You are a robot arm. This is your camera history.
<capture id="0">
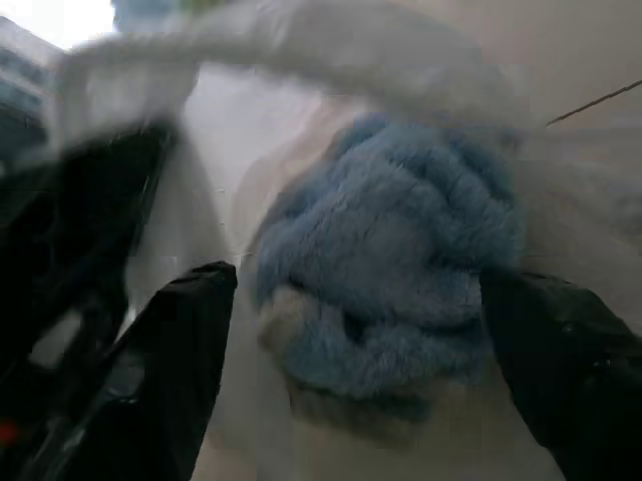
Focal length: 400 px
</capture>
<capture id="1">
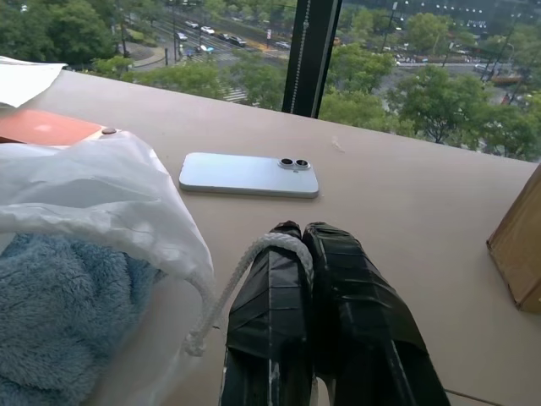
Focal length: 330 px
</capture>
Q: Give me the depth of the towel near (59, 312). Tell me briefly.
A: About 139 mm from the camera.
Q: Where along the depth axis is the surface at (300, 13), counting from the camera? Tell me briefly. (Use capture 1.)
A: The camera is 687 mm from the surface at (300, 13).
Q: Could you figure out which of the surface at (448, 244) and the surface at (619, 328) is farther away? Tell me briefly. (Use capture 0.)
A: I'd go with the surface at (448, 244).
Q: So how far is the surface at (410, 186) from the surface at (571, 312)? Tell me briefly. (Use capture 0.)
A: ~45 mm
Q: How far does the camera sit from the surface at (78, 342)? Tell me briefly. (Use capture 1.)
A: 145 mm or so.
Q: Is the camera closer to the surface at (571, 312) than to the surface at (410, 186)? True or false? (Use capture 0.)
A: True.
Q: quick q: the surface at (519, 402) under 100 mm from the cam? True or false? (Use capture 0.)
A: True.
